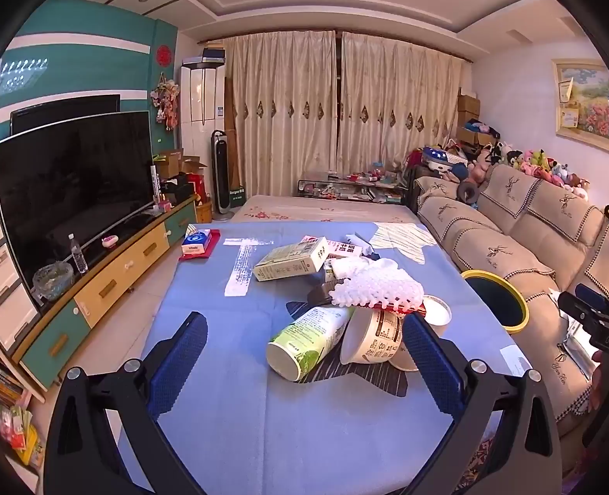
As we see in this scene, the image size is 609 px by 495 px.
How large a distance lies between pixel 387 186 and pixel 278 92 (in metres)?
1.756

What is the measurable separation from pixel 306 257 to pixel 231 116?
9.512ft

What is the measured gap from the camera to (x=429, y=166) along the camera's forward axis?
7.276 ft

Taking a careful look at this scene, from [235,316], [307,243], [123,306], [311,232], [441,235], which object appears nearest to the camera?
[235,316]

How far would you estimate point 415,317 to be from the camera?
0.100 meters

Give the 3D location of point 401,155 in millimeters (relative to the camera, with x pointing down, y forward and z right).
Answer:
(-1180, 2732, 1246)

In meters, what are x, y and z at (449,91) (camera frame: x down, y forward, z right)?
(-2.021, 2.178, 1.888)

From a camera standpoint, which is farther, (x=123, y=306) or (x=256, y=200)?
(x=256, y=200)

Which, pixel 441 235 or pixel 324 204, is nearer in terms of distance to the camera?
pixel 441 235

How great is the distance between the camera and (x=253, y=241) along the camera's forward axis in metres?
0.567

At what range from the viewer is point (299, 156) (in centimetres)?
288.3

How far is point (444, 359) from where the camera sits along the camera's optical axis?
70 millimetres

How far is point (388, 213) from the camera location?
2.336 meters

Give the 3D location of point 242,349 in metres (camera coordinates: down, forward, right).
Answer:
(0.139, 0.299, -0.084)

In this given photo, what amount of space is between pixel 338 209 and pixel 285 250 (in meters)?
2.016

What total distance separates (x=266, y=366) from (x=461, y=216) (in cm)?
184.8

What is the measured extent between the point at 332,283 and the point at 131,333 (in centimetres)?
138.4

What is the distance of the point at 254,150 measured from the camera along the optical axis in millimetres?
2835

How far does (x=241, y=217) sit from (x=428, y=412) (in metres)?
2.102

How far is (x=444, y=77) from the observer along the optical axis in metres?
2.101

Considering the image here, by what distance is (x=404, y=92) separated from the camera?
2320mm

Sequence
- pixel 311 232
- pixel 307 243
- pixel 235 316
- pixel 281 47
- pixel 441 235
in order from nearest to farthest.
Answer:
1. pixel 235 316
2. pixel 307 243
3. pixel 311 232
4. pixel 441 235
5. pixel 281 47

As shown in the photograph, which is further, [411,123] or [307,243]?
[411,123]
